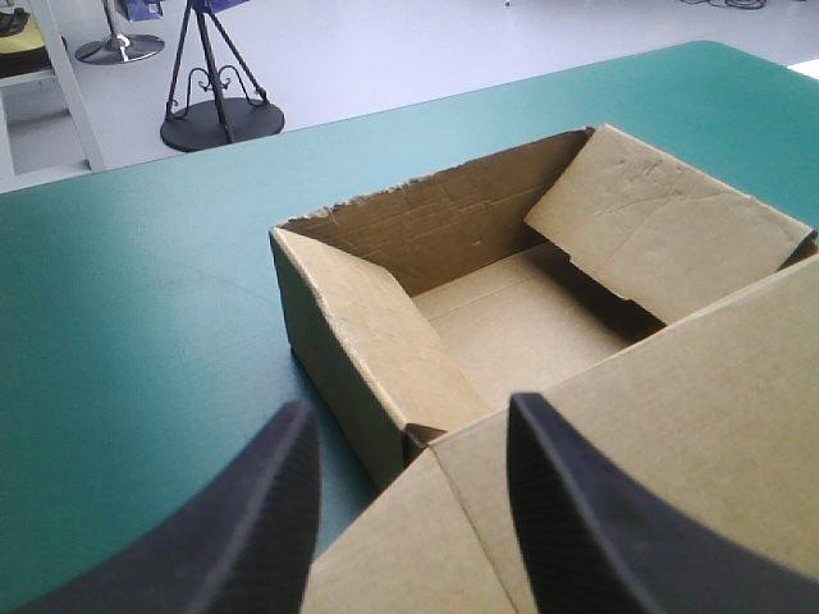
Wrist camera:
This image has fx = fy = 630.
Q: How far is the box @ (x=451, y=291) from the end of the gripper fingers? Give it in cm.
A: approximately 38.7 cm
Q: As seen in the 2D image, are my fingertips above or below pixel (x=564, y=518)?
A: above
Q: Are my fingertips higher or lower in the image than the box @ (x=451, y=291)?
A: lower
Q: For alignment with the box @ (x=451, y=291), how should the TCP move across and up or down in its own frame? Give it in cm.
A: right by 3.9 cm / down by 11.8 cm
